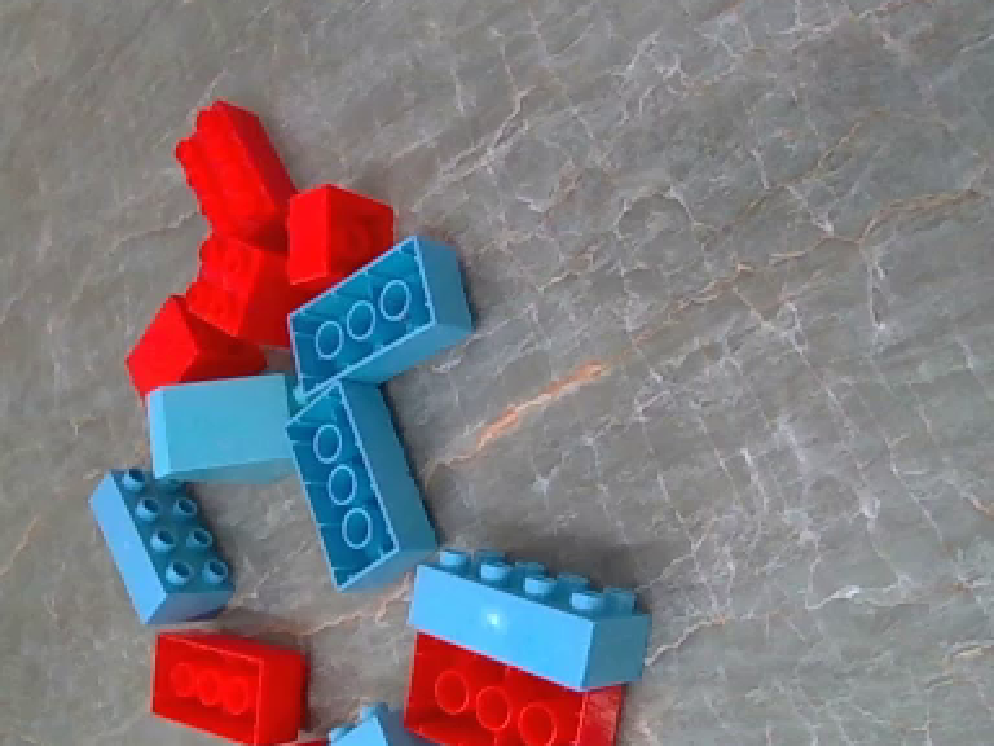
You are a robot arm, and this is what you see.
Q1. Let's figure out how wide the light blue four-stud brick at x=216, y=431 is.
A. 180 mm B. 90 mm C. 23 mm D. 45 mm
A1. D

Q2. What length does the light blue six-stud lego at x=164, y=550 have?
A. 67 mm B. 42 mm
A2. A

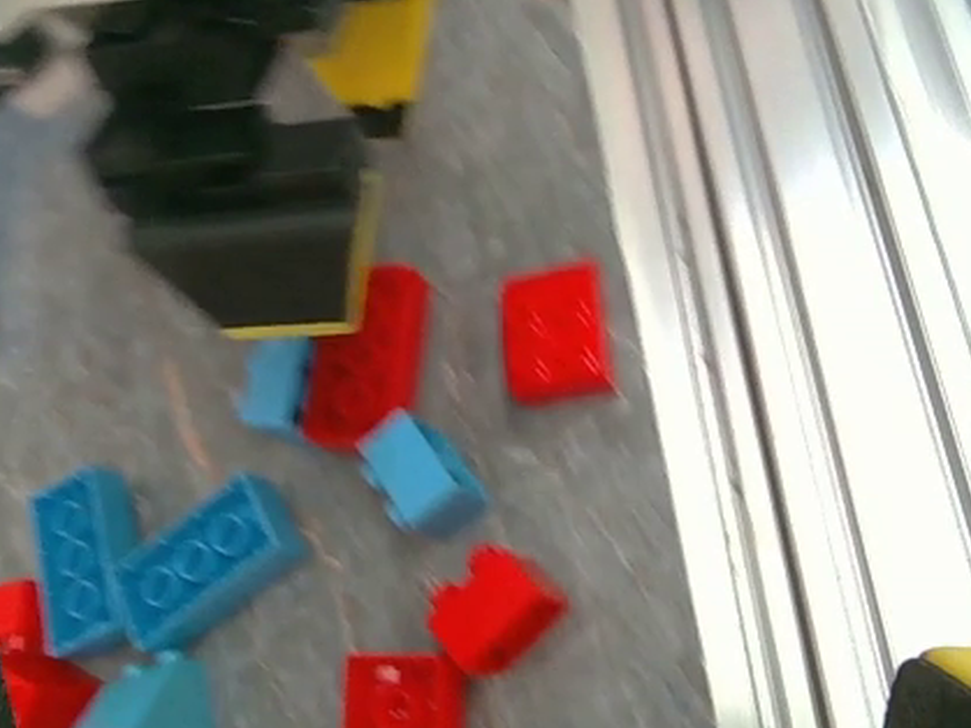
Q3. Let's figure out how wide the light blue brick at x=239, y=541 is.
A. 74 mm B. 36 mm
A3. B

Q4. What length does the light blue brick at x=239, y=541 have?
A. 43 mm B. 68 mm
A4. B

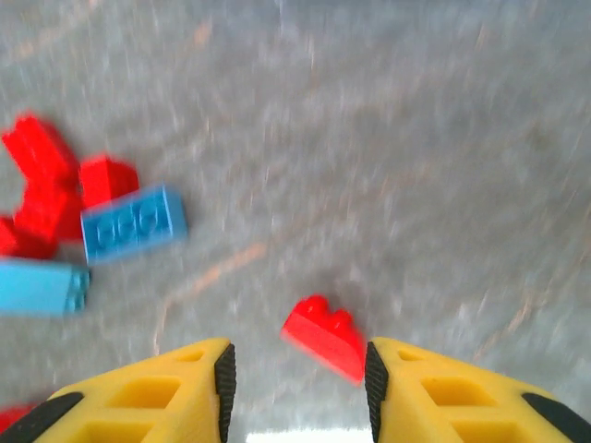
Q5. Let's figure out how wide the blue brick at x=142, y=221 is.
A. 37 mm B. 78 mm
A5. A

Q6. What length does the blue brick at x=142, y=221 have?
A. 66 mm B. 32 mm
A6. A

